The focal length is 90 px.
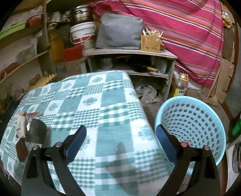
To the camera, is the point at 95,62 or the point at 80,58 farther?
the point at 95,62

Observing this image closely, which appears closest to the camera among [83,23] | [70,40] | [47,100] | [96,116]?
[96,116]

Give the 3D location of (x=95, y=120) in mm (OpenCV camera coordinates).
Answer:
(-70, 58, 239)

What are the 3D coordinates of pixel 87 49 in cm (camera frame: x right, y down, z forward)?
(-36.0, -54.2, 87.2)

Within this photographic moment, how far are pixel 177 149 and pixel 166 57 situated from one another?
2.322ft

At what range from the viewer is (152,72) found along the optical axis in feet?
2.492

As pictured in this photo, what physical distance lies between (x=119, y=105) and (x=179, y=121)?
253mm

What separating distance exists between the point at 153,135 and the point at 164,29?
1033mm

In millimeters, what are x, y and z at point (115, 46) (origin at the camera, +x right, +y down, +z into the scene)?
(-49, -475, 750)

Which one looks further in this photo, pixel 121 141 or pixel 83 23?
pixel 83 23

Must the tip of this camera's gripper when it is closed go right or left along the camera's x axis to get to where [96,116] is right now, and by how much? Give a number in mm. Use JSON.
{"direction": "left", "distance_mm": 69}

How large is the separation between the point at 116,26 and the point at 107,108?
0.719m

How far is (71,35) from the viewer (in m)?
0.755

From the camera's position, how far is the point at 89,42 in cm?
82.8

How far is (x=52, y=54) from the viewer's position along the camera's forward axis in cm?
65.1

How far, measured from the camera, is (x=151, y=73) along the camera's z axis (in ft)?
2.466

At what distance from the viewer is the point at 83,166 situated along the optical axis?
142mm

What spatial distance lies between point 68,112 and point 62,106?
2.16 inches

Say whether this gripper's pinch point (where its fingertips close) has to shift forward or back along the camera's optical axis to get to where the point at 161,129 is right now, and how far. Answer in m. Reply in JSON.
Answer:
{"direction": "back", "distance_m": 0.033}

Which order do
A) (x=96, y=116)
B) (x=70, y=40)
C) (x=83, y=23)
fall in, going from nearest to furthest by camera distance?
(x=96, y=116) < (x=83, y=23) < (x=70, y=40)

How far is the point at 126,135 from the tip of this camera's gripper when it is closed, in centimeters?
8.2

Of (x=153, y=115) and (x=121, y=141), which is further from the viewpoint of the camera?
(x=153, y=115)

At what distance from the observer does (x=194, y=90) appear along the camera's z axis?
1134 mm

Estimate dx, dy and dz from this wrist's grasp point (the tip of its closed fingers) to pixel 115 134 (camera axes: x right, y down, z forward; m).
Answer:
(-0.013, 0.046, 0.072)

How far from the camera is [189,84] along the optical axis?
1.121 metres

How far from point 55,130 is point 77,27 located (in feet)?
3.210

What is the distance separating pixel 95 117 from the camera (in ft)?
0.809
